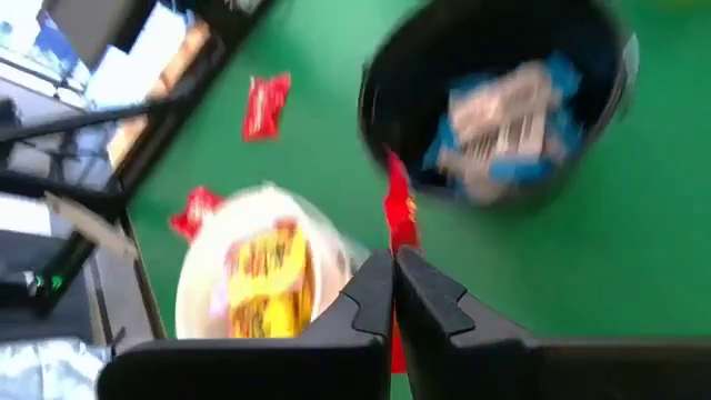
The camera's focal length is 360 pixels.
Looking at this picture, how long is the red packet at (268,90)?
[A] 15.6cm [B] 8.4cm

[B] 8.4cm

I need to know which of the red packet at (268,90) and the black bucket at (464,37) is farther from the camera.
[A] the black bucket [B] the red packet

[B] the red packet

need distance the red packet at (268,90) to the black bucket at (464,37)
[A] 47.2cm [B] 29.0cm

[B] 29.0cm

